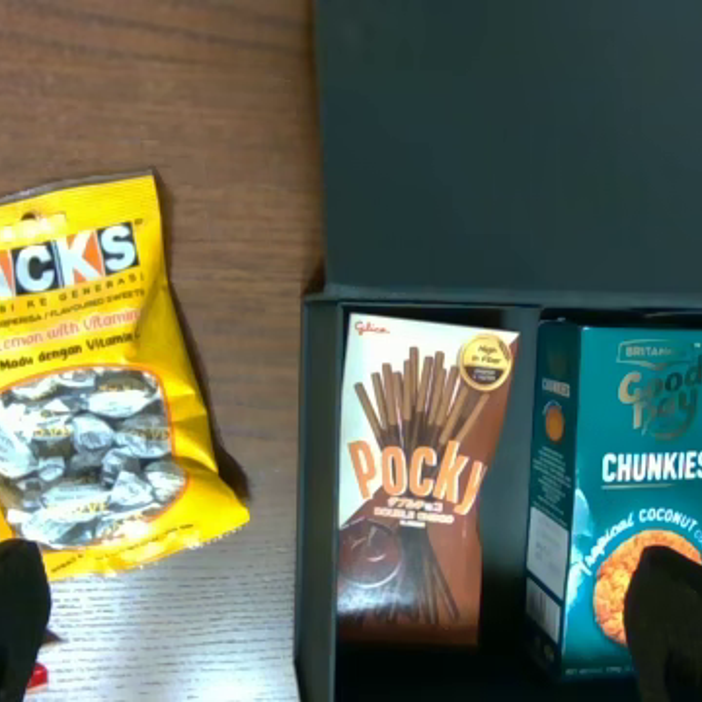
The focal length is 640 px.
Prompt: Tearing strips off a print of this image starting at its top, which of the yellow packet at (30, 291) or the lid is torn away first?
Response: The lid.

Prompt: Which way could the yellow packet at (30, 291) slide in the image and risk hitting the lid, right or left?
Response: Right.

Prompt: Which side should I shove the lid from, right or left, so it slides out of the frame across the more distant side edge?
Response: Right.

